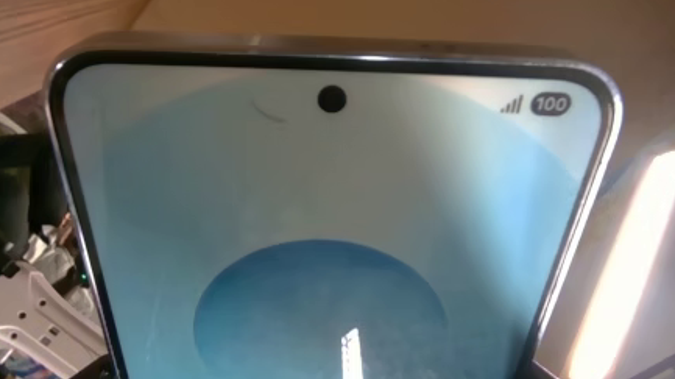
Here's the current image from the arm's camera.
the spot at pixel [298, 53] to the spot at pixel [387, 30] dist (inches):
31.7
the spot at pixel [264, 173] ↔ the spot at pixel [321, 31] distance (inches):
31.8
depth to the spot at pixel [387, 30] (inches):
32.6
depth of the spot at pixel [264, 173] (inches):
2.7
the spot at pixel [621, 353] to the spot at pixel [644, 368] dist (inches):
35.7
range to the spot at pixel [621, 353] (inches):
63.3
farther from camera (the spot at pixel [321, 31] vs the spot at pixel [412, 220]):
spot at pixel [321, 31]
